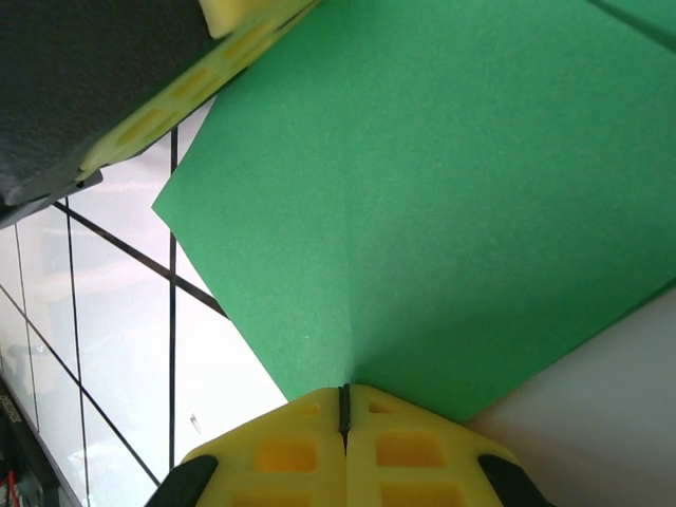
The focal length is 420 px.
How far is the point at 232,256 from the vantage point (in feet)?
0.37

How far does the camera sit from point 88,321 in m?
0.21

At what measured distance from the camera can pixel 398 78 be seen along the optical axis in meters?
0.07

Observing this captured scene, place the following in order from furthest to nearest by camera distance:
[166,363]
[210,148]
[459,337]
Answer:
[166,363] → [210,148] → [459,337]

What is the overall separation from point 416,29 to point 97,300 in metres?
0.19

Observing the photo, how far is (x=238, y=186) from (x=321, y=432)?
64mm

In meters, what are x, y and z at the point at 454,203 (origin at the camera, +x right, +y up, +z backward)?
(0.019, 0.009, -0.068)

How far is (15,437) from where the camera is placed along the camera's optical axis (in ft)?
1.11

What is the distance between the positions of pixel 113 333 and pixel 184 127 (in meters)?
0.11

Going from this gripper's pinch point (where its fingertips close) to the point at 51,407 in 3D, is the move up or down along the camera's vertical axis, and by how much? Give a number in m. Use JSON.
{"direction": "down", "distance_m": 0.068}

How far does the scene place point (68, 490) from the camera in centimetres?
28.9

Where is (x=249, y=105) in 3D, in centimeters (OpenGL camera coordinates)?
(-2.1, 3.6, -9.7)

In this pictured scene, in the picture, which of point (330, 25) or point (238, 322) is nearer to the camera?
point (330, 25)

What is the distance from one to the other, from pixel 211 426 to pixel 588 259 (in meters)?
0.13

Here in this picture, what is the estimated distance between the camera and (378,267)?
0.266 feet

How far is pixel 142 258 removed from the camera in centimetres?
15.5

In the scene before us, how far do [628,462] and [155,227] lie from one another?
14.1cm

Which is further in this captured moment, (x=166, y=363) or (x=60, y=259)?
(x=60, y=259)

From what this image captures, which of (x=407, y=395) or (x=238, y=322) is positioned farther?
(x=238, y=322)

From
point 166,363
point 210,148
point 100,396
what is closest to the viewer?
point 210,148

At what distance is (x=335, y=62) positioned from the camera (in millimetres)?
78

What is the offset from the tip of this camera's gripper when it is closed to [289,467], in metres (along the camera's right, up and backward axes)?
(-0.010, -0.002, 0.021)

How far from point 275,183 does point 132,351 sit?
121mm

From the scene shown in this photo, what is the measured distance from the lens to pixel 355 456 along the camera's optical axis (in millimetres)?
63

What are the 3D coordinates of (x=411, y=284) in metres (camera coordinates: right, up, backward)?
(0.014, -0.005, -0.077)

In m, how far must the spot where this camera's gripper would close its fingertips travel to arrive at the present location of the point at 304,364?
0.02

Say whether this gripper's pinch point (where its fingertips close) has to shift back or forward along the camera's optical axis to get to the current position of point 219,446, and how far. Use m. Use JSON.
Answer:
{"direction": "back", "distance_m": 0.027}
